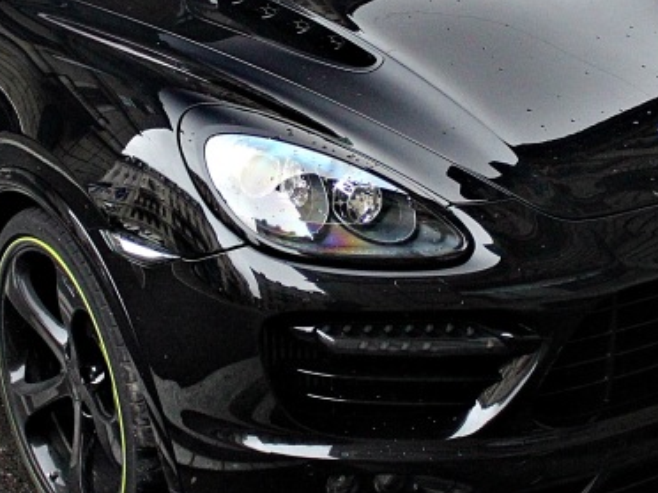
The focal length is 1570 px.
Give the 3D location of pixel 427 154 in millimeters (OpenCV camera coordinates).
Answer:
(183, -172, 2931)

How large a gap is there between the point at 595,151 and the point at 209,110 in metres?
0.74

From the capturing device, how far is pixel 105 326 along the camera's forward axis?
3051mm

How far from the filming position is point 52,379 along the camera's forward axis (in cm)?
346

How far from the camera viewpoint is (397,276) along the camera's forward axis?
2.78 meters

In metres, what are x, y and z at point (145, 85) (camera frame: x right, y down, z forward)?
(-0.36, -0.32, 3.11)

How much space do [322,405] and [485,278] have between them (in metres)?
0.37

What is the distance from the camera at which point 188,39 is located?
3.25 meters

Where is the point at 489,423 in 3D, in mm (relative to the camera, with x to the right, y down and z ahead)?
(284, 312, 2814)

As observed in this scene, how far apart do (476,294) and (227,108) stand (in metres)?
0.61

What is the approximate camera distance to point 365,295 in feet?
9.09

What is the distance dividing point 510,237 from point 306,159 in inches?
15.7

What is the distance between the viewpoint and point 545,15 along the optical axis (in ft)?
11.4

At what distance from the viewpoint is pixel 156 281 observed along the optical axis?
2.91m

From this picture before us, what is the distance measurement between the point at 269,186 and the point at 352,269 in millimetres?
230

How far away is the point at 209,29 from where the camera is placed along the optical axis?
10.8ft

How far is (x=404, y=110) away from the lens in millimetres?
3037
